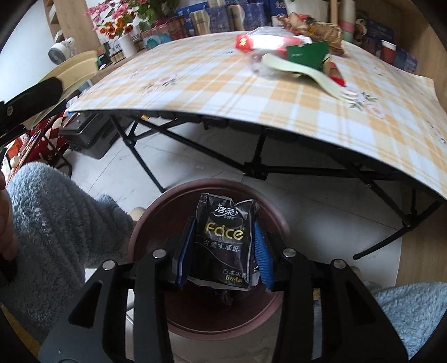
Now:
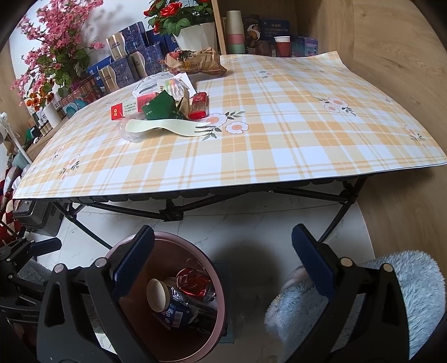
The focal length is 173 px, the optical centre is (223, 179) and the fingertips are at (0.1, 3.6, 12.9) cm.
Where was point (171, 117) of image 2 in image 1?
[319, 70]
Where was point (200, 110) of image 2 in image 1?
[338, 77]
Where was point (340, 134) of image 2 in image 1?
[442, 161]
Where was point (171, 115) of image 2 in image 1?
[319, 68]
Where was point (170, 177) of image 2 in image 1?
[326, 128]
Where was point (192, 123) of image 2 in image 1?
[336, 85]
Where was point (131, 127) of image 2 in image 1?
[269, 61]
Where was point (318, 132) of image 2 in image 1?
[431, 150]
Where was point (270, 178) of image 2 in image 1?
[410, 172]
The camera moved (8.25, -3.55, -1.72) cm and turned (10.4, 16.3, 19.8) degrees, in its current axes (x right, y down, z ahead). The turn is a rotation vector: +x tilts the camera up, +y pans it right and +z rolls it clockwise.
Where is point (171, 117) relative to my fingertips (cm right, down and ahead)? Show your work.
Same point in image 1: (319, 70)
Lens distortion: too large to triangulate
Depth ≈ 19.9 cm
Right of the camera ≈ -6.5 cm
Down from the camera ≈ -7.7 cm
Offset = (right, down, depth) − fingertips = (-6.5, -7.7, 19.9) − (0.1, 3.6, 12.9) = (-6.6, -11.3, 7.0) cm
Would the fingertips close on that exact spot? no
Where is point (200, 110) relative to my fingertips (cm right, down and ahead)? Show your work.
Same point in image 1: (338, 77)
Lens distortion: too large to triangulate
Depth ≈ 22.3 cm
Right of the camera ≈ -3.3 cm
Down from the camera ≈ -9.5 cm
Offset = (right, down, depth) − fingertips = (-3.3, -9.5, 22.3) − (0.1, 3.6, 12.9) = (-3.4, -13.1, 9.4) cm
Would the fingertips close on that exact spot? no
